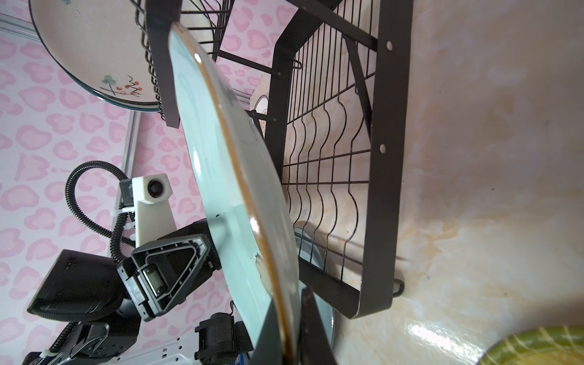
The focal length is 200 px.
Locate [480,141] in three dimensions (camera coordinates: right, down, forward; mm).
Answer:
(161, -33, 172)

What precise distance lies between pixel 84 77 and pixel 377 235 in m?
0.39

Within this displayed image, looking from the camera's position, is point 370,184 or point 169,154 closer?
point 370,184

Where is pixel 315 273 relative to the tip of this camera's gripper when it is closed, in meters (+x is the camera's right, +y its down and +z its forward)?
(0.037, 0.070, 0.200)

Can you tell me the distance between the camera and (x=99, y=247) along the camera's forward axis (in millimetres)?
639

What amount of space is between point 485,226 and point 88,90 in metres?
0.45

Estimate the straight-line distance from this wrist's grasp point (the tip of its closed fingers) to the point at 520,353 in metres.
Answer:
0.16

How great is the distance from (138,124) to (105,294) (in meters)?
0.64

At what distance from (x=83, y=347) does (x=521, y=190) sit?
1.586 ft

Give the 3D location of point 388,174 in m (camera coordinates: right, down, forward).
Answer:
(0.094, -0.009, 0.196)

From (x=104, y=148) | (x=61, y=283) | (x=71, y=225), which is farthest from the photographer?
(x=104, y=148)

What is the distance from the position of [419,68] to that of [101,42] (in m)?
0.40

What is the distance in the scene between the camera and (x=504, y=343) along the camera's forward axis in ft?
0.43

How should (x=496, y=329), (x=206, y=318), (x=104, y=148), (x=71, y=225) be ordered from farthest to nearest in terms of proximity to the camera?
(x=206, y=318) > (x=104, y=148) > (x=71, y=225) > (x=496, y=329)

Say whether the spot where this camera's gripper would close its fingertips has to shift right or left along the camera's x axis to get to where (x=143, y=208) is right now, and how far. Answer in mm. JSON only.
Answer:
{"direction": "left", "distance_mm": 162}

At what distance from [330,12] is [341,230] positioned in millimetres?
247

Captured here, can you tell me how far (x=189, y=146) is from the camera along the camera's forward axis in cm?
16.1

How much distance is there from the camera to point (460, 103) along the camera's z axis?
0.19 metres

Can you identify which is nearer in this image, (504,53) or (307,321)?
(307,321)

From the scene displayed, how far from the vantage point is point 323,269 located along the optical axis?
0.30 metres

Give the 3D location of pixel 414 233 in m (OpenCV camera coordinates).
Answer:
(0.130, 0.049, 0.214)

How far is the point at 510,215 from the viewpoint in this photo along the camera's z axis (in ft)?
0.50

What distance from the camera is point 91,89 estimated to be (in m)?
0.26

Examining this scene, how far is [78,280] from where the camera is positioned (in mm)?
219

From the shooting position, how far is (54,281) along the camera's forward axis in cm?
20.7

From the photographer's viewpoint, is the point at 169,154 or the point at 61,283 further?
the point at 169,154

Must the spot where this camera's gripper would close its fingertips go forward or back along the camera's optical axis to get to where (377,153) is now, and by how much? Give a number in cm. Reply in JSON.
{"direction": "forward", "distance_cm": 9.6}
